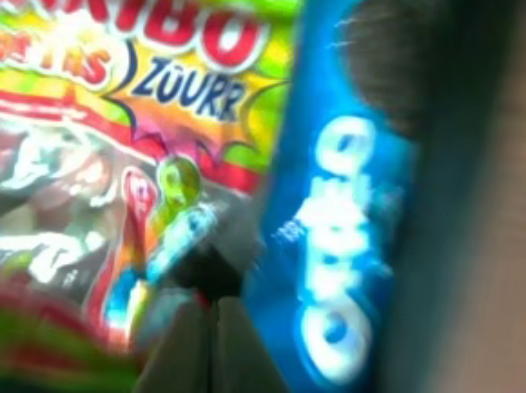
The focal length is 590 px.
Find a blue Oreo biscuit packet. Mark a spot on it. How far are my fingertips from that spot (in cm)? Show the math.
Where the fingertips would meet: pixel (200, 345), depth ≈ 9.5 cm
Blue Oreo biscuit packet: pixel (318, 288), depth ≈ 17.8 cm
Forward = object depth − fingertip depth = 17.8 − 9.5 = 8.3 cm
Right of the fingertips ≈ 3.6 cm
Down from the fingertips ≈ 1.3 cm
Distance = √(forward² + right² + down²) = √(8.3² + 3.6² + 1.3²) = 9.1 cm
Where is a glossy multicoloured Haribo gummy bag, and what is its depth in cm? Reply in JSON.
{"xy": [107, 51], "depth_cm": 20.1}
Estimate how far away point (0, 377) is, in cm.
20.0
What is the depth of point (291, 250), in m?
0.182
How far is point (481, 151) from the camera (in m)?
0.210
